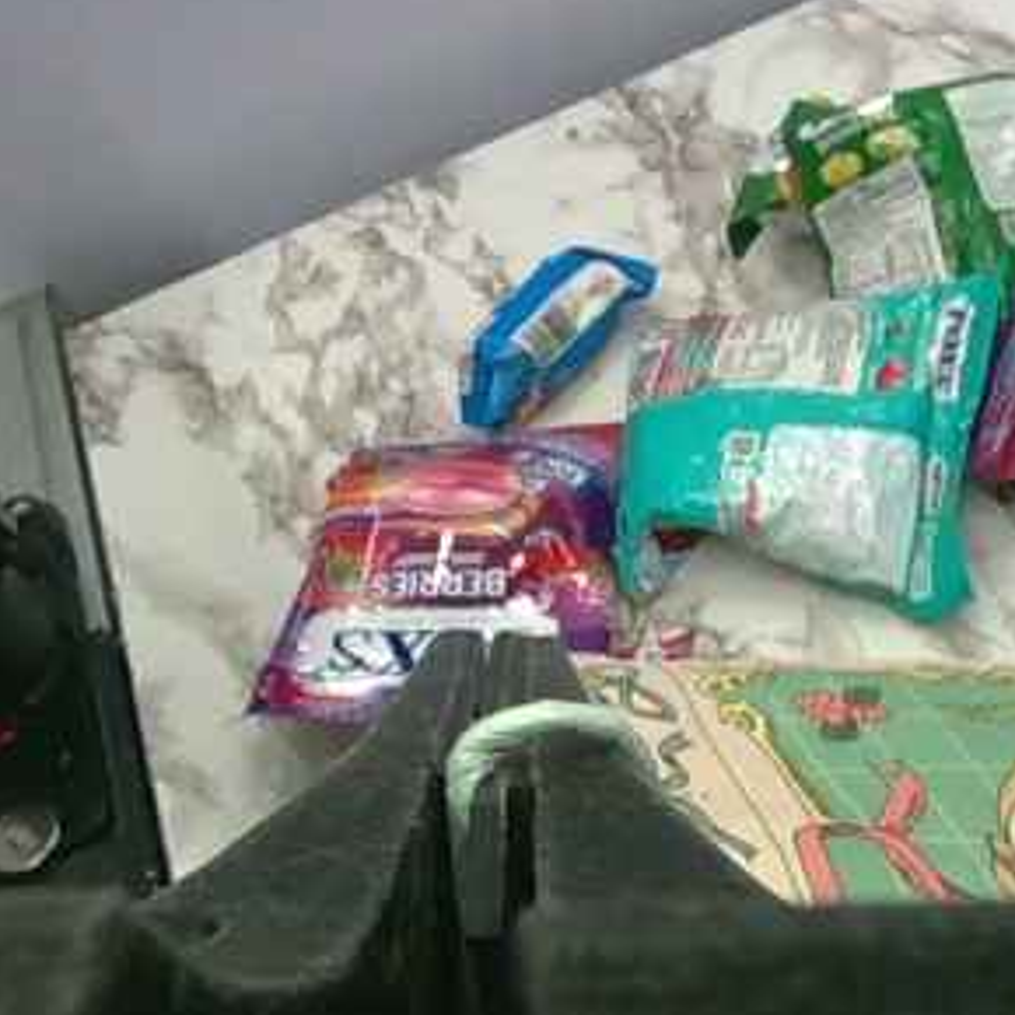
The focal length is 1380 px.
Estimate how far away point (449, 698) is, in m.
0.118
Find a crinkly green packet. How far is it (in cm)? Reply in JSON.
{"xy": [918, 183], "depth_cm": 55.7}
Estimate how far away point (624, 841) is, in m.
0.088
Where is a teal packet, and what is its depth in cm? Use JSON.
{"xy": [803, 435], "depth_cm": 51.1}
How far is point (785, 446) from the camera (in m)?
0.510
